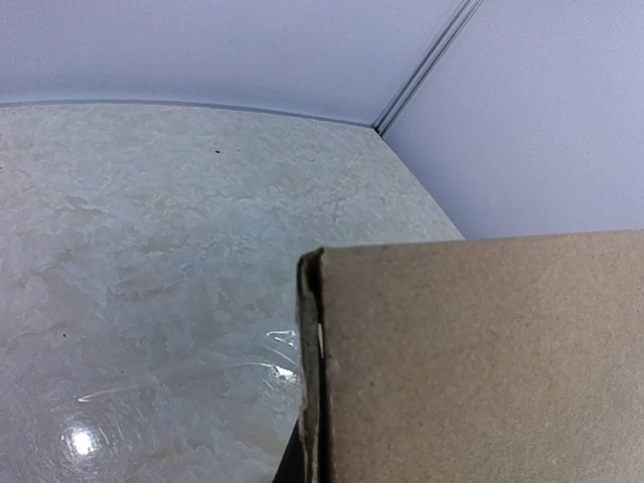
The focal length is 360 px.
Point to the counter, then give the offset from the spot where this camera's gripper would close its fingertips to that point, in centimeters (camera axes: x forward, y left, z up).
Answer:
[150, 253], offset (23.4, 17.4, 4.0)

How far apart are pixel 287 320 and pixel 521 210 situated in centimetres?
56.1

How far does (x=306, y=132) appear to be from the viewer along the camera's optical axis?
0.649 meters

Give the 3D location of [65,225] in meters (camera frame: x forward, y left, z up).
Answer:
(0.291, 0.257, 0.016)

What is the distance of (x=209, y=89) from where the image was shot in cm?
56.1

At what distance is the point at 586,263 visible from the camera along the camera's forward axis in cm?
5.4

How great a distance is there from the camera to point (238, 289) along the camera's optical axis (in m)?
0.356

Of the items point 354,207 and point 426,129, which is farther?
point 426,129

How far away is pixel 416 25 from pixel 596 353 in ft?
2.606

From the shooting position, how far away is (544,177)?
61.3cm

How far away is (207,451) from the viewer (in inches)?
9.29

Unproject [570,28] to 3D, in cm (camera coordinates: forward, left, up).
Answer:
(50.4, -49.9, 43.2)

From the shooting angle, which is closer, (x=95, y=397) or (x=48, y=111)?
(x=95, y=397)

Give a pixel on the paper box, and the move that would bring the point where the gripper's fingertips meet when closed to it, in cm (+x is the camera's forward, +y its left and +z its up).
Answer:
(483,362), offset (-4.4, -2.4, 3.1)

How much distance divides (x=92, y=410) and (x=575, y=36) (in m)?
0.915

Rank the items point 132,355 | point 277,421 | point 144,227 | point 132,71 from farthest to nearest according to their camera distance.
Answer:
point 132,71 → point 144,227 → point 277,421 → point 132,355

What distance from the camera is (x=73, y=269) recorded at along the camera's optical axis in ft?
0.889

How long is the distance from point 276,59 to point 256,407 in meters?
0.558

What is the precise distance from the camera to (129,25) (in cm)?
38.6
